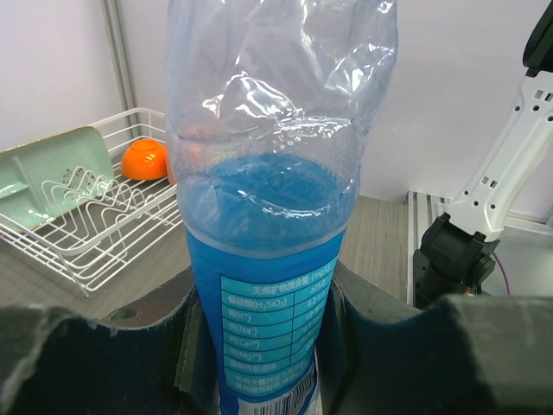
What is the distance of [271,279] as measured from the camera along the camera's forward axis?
75 mm

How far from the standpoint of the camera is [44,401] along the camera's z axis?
3.4 centimetres

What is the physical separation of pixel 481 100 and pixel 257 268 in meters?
0.713

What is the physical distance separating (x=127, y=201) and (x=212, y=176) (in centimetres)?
66.4

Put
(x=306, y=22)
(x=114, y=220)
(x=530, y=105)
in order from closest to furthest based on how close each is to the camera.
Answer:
(x=306, y=22) < (x=530, y=105) < (x=114, y=220)

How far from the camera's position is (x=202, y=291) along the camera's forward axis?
83mm

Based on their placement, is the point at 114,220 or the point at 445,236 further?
the point at 114,220

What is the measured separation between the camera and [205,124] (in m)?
0.073

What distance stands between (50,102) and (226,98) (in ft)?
2.550

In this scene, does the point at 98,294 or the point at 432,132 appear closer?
the point at 98,294

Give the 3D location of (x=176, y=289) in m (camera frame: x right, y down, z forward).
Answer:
(-0.026, 0.021, 0.089)

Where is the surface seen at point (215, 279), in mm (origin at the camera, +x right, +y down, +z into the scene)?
(-14, 16, 78)

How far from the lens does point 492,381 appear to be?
0.032 metres

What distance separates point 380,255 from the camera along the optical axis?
60.7 cm

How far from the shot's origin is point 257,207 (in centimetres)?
7.0

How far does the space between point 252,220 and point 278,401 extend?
5.6cm

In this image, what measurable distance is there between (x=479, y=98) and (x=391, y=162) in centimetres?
20.3

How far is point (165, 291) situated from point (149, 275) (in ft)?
1.591

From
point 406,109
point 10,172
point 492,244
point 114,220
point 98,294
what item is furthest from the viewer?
point 406,109

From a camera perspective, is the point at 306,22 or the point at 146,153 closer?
the point at 306,22

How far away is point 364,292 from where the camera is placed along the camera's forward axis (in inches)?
3.36

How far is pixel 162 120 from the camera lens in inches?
35.04

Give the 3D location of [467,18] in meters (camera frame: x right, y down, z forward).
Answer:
(0.323, -0.325, 0.571)
